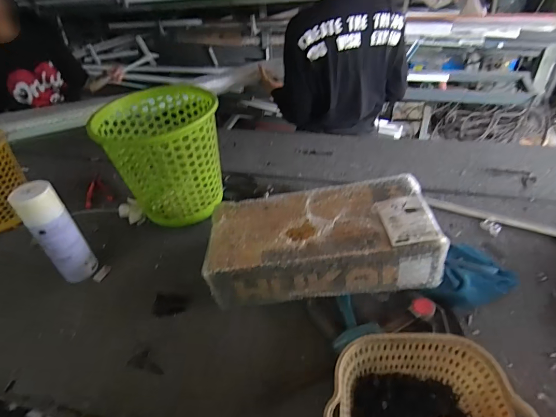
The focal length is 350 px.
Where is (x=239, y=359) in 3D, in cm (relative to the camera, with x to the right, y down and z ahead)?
(-5.9, 23.3, 53.9)

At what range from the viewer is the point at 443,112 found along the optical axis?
2.023m

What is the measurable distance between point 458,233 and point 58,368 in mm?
766

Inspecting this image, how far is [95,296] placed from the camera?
67.1 cm

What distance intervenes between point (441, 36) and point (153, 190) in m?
2.071

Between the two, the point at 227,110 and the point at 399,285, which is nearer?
the point at 399,285

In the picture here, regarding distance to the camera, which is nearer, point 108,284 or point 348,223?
point 348,223

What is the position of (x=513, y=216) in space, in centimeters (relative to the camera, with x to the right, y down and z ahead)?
(49.4, 1.7, 73.0)

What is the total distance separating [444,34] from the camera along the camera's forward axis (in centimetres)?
205.7

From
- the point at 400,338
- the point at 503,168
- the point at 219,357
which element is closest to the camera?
the point at 400,338

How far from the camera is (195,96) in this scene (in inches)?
31.66

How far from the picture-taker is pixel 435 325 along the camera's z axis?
1.738 ft

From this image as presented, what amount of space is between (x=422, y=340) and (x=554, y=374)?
8.08 inches

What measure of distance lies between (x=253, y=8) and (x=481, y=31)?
1.418m

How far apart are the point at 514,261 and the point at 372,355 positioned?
0.372 metres

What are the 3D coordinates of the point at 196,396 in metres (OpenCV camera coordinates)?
(-0.117, 0.270, 0.502)

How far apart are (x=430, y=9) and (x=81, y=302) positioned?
8.103 feet

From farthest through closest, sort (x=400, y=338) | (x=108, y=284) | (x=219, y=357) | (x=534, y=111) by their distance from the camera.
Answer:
(x=534, y=111) > (x=108, y=284) > (x=219, y=357) > (x=400, y=338)

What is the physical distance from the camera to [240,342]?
558 millimetres

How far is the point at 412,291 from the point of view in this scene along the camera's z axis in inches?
23.15

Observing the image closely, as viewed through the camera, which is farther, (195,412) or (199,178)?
(199,178)

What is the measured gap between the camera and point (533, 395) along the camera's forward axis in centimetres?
46.5

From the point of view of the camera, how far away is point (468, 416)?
0.442 meters
